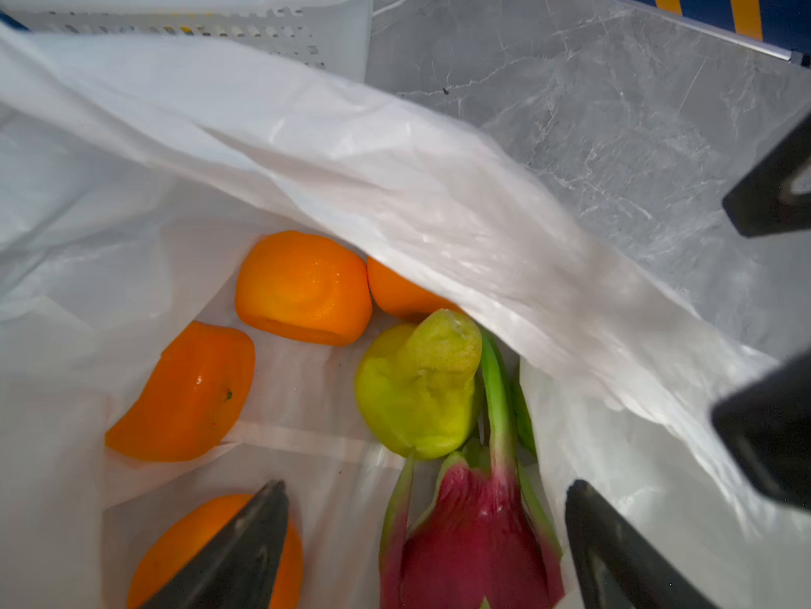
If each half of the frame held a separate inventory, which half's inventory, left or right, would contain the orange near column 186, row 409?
Left.
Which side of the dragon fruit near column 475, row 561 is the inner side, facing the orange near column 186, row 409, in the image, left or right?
Left.
